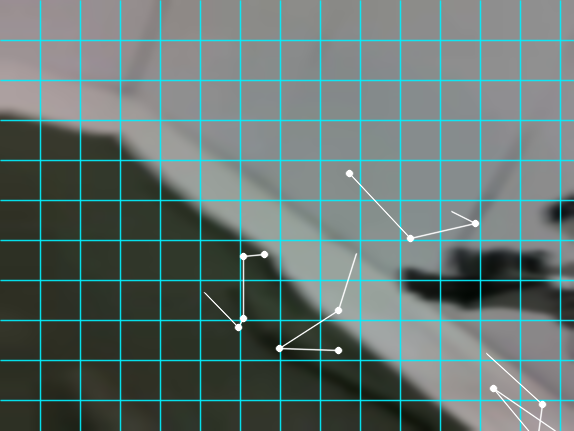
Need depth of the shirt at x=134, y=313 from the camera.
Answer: About 0.405 m
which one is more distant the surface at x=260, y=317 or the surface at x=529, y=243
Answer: The surface at x=529, y=243
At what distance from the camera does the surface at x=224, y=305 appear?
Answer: About 0.486 m
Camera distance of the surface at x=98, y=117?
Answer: About 0.831 m
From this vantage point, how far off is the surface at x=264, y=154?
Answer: About 1.083 m
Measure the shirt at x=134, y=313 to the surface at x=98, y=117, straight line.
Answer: About 0.509 m
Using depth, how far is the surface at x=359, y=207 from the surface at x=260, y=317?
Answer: About 0.528 m
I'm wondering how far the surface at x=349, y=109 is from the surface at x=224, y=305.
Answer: About 0.615 m
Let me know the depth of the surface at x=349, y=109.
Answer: About 1.005 m
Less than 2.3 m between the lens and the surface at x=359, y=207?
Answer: Yes
